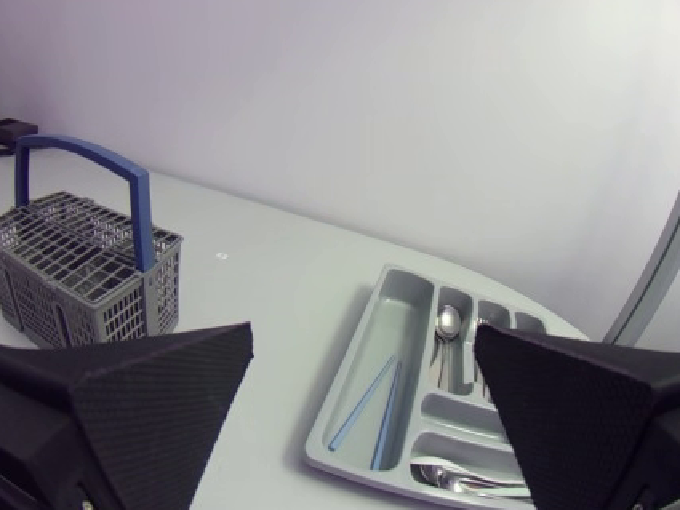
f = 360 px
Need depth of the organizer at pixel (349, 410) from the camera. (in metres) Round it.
about 0.37 metres

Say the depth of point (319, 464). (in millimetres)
about 271 millimetres

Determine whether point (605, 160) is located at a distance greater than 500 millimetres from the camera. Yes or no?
yes

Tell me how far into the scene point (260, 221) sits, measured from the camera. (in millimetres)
about 733 millimetres

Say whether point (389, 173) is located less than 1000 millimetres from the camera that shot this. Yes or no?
yes

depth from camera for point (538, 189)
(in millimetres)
about 713 millimetres

